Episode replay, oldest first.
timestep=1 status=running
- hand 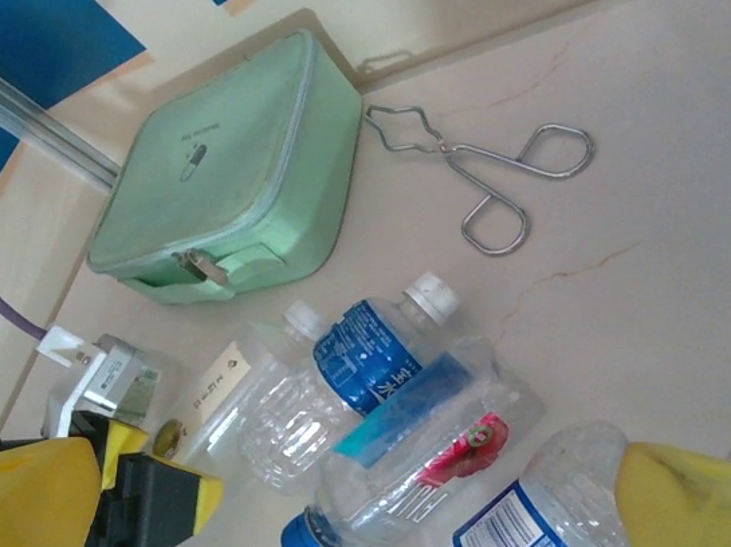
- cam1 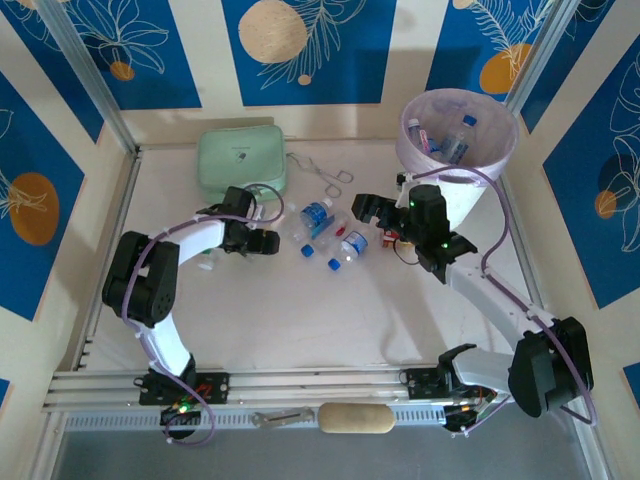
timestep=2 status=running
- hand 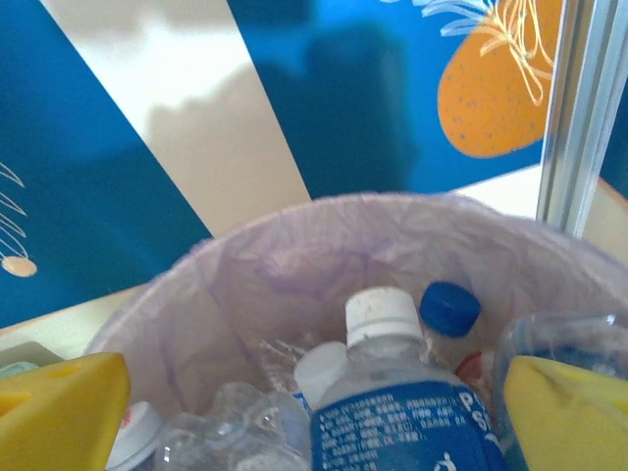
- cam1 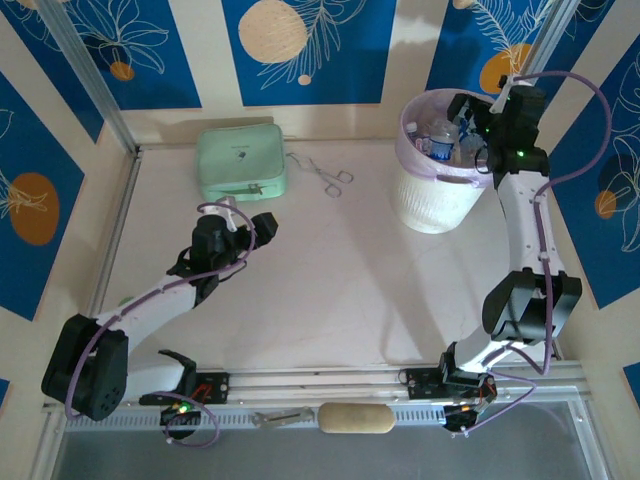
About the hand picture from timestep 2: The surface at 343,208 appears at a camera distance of 226mm.
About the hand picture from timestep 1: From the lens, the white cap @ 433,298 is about 313mm away.
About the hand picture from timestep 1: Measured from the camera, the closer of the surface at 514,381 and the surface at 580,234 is the surface at 514,381.
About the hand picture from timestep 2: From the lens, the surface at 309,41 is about 308mm away.
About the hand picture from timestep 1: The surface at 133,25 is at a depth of 569mm.
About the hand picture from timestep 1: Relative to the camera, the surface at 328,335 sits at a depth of 318mm.
